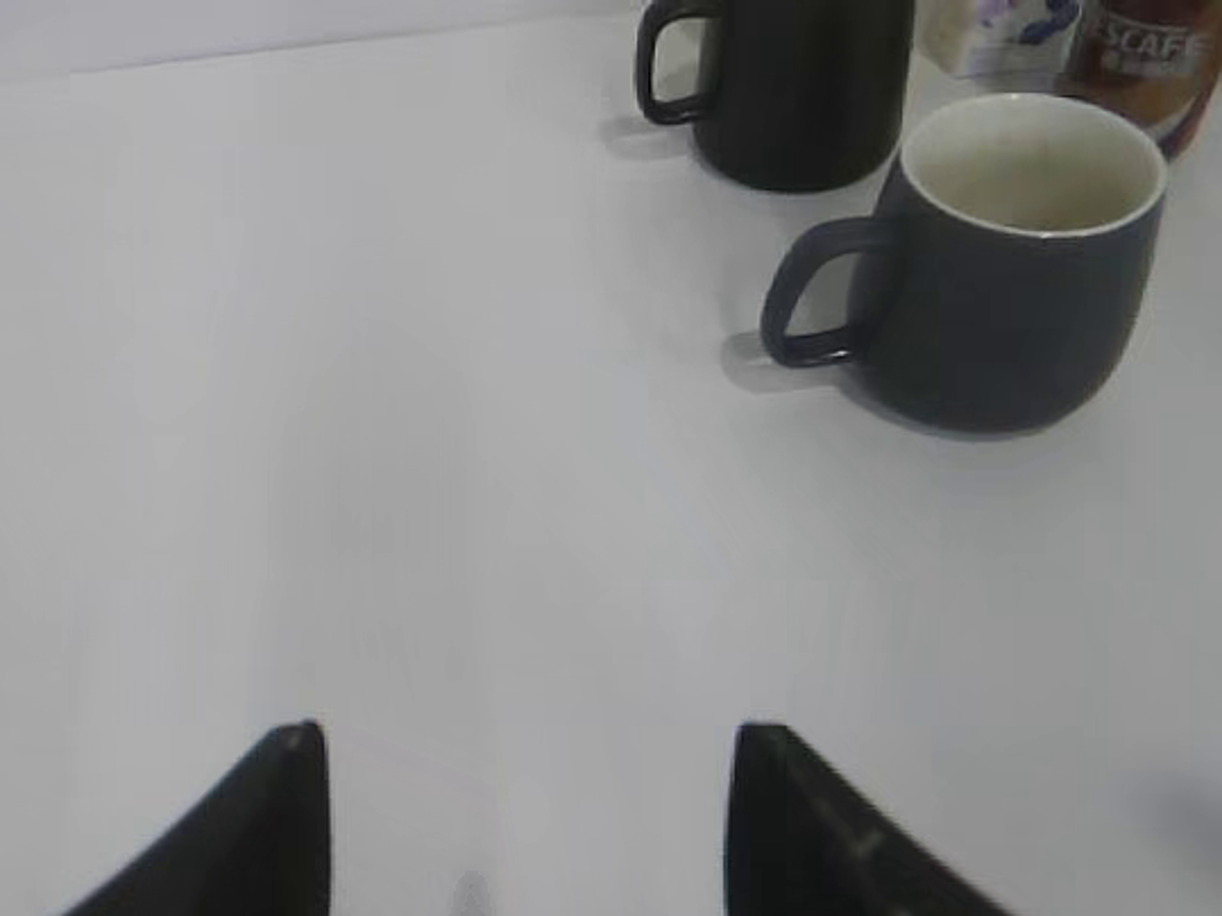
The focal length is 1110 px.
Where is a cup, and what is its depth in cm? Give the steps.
Pixel: (1007, 239)
Edges: (908, 413), (1038, 96)
Apparent size = sqrt((1038 - 908)^2 + (413 - 96)^2) = 343 px
True size ≈ 11.0 cm
Depth = focal length * true size / apparent size = 1110 * 11.0 / 343 = 35.6 cm
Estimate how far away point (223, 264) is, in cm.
48.6
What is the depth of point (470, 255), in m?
0.48
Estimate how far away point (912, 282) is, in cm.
35.3
